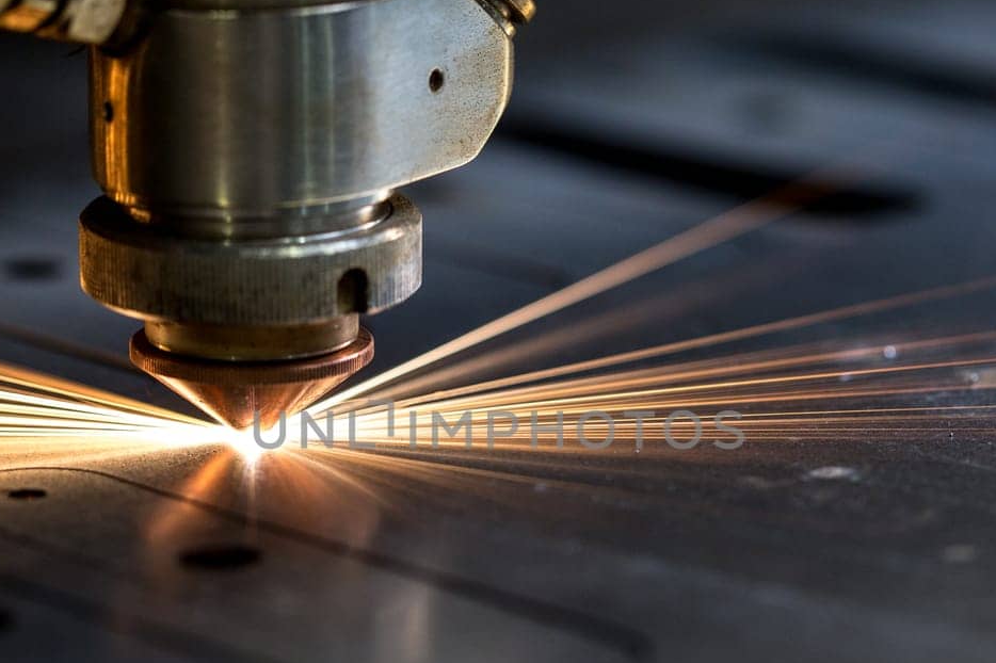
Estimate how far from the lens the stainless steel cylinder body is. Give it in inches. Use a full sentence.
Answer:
From the lens, the stainless steel cylinder body is about 14.7 inches away.
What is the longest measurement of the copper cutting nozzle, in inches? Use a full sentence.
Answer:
The physical length of the copper cutting nozzle comes to roughly 1.1 inches.
